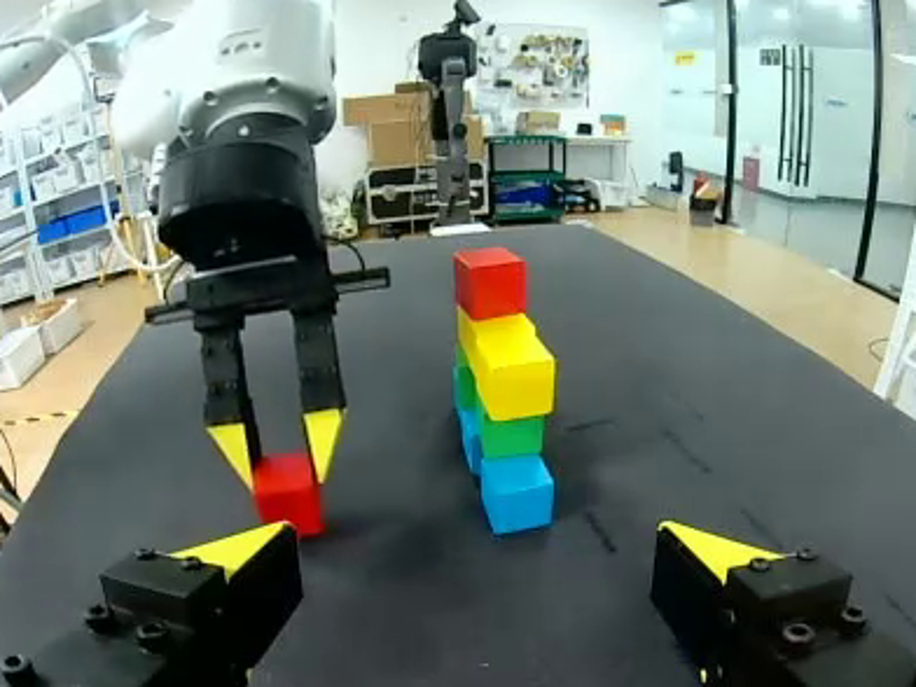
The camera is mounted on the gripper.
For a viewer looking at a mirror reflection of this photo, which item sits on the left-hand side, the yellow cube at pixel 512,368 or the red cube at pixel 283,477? the yellow cube
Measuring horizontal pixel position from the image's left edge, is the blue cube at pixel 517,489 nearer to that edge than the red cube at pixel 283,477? no
